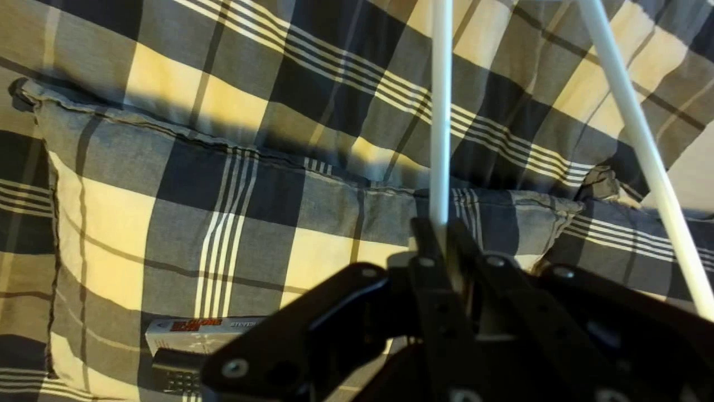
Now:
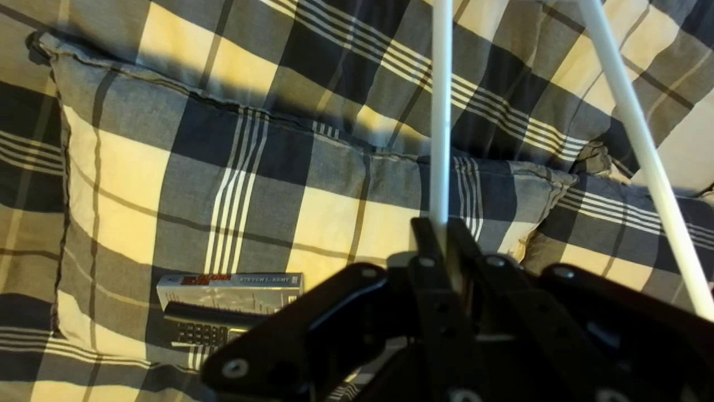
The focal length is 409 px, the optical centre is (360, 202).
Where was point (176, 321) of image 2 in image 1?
[165, 369]
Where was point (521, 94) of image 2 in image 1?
[521, 121]
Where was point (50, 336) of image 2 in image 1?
[45, 376]
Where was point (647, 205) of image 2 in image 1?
[658, 230]
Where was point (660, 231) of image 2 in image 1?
[672, 257]
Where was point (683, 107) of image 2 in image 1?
[694, 128]
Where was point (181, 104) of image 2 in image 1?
[166, 147]
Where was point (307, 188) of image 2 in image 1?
[298, 230]
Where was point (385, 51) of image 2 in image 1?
[378, 82]
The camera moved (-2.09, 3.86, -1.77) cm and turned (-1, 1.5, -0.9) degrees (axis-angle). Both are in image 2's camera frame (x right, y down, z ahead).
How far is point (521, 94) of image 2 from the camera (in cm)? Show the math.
Same point in image 1: (521, 121)
Lens distortion: small
Corrected for the turn = (521, 121) rotated by (1, -1.5, 0.9) degrees = (511, 117)
Parallax in y = 117 - 94 = 23 px
Pixels from centre = 117 - 202 = -85 px
Depth = (focal length · move down - pixels from centre · move ahead) / parallax = (409 · 3.86 - (-85) · (-1.77)) / 23 = (1578.74 - 150.45) / 23 = 1428.29 / 23 = 62.1 cm
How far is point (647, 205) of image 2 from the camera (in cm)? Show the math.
Same point in image 1: (658, 230)
Lens distortion: small
Corrected for the turn = (658, 230) rotated by (1, -1.5, 0.9) degrees = (641, 227)
Parallax in y = 227 - 205 = 22 px
Pixels from centre = 227 - 202 = 25 px
Depth = (focal length · move down - pixels from centre · move ahead) / parallax = (409 · 3.86 - 25 · (-1.77)) / 22 = (1578.74 - (-44.25)) / 22 = 1622.99 / 22 = 73.8 cm
